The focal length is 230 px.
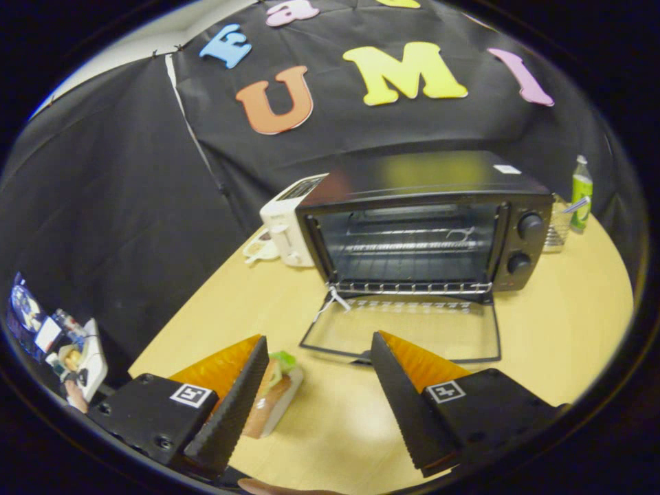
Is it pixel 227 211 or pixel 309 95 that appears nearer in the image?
pixel 309 95

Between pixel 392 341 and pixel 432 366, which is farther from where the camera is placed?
pixel 392 341

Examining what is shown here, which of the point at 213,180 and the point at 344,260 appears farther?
the point at 213,180

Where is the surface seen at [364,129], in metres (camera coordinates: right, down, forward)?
(0.116, -0.444, 0.639)

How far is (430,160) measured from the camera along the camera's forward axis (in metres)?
0.35

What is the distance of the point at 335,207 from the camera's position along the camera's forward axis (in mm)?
282

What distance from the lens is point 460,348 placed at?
0.23 metres

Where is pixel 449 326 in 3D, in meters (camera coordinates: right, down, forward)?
(0.174, 0.126, 0.271)

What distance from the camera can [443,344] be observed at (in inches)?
9.77

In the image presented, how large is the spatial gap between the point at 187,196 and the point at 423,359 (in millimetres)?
1044

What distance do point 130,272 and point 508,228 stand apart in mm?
1124

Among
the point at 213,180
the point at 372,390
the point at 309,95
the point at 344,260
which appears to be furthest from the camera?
the point at 213,180

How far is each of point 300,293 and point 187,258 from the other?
27.79 inches

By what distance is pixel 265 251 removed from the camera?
0.60m

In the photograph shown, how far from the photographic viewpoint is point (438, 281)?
321 millimetres

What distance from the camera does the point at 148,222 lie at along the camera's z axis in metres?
0.70

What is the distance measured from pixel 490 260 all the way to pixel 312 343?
0.973 ft

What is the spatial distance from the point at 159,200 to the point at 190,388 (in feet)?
3.23

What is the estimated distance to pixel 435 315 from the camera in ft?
0.98

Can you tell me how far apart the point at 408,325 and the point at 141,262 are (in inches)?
38.10

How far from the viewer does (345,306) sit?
0.36 m

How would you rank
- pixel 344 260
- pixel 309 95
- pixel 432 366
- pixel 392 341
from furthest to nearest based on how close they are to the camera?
pixel 309 95
pixel 344 260
pixel 392 341
pixel 432 366

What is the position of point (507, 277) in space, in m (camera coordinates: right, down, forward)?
(0.261, 0.046, 0.251)
